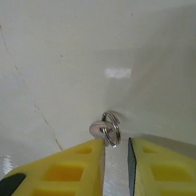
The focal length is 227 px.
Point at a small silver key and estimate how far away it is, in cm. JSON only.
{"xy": [99, 130], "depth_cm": 10.7}
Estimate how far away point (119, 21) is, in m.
0.078
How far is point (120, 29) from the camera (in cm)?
7.9
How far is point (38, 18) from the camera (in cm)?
9.5
